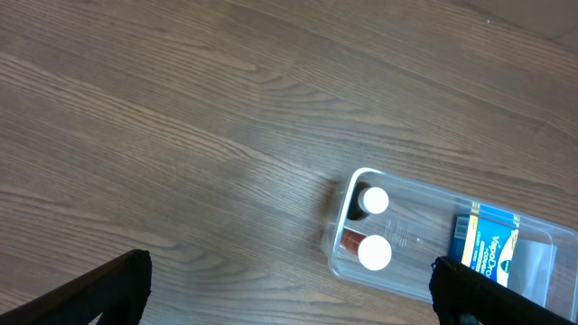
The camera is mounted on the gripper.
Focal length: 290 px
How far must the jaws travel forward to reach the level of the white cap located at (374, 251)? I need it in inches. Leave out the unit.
6.0
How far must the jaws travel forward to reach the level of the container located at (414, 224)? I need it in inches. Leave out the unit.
11.4
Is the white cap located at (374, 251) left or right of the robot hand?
right
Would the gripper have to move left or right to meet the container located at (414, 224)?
right
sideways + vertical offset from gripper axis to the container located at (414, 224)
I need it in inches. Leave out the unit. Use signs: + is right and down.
[7.4, 8.2]
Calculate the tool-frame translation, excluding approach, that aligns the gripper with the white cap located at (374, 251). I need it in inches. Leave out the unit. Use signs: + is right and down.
[3.3, 5.3]
